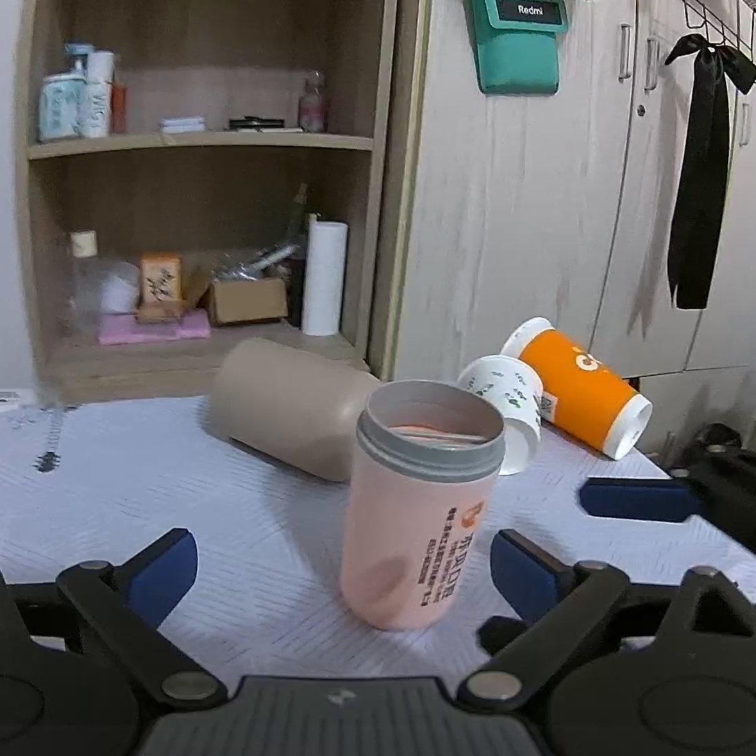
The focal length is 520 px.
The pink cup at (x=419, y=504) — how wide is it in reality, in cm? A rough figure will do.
6 centimetres
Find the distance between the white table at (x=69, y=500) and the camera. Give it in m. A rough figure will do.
0.30 metres
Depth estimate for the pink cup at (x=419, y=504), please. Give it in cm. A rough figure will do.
19 centimetres
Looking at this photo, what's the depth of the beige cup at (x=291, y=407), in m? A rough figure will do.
0.33 metres
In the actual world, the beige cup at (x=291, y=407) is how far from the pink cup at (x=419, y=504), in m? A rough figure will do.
0.15 metres
